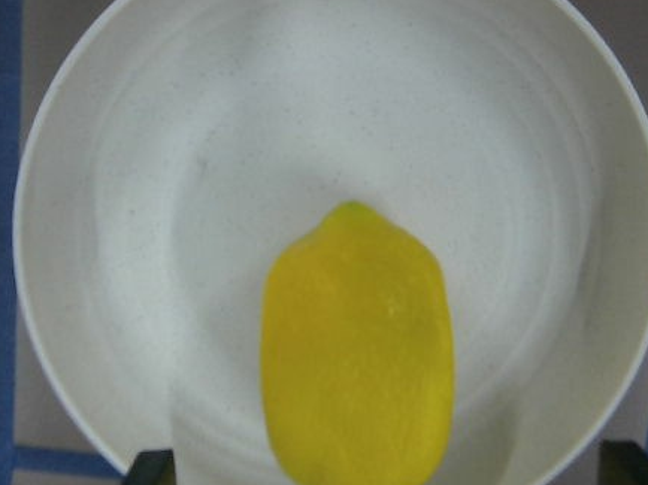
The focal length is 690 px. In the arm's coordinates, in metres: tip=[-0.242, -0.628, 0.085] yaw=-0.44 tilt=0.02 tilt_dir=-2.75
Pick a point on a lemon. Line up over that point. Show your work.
Lemon: at (356, 360)
Where the gripper would land: (378, 421)
Error right in the picture ≈ -0.006 m
Error up in the picture ≈ 0.017 m
Picture right, in the arm's axes = (cos(yaw), sin(yaw)) = (cos(-0.44), sin(-0.44)) = (0.905, -0.426)
Picture up, in the arm's axes = (-sin(yaw), cos(yaw)) = (0.426, 0.905)
Move = error right * picture right + error up * picture up = -0.006 * (0.905, -0.426) + 0.017 * (0.426, 0.905) = (0.002, 0.018) m
Target = tip + move = (-0.242, -0.628) + (0.002, 0.018) = (-0.240, -0.610) m
Length of the move = sqrt(0.002^2 + 0.018^2) = 0.018 m
Already lined up (within 0.02 m)? 0.018 < 0.02, so yes
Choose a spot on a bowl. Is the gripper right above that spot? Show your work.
Bowl: at (309, 61)
Where the gripper would land: (378, 421)
Error right in the picture ≈ -0.018 m
Error up in the picture ≈ 0.098 m
Picture right, in the arm's axes = (cos(yaw), sin(yaw)) = (cos(-0.44), sin(-0.44)) = (0.905, -0.426)
Picture up, in the arm's axes = (-sin(yaw), cos(yaw)) = (0.426, 0.905)
Move = error right * picture right + error up * picture up = -0.018 * (0.905, -0.426) + 0.098 * (0.426, 0.905) = (0.025, 0.096) m
Target = tip + move = (-0.242, -0.628) + (0.025, 0.096) = (-0.217, -0.532) m
Length of the move = sqrt(0.025^2 + 0.096^2) = 0.099 m
Lined up (within 0.02 m)? 0.099 >= 0.02, so no
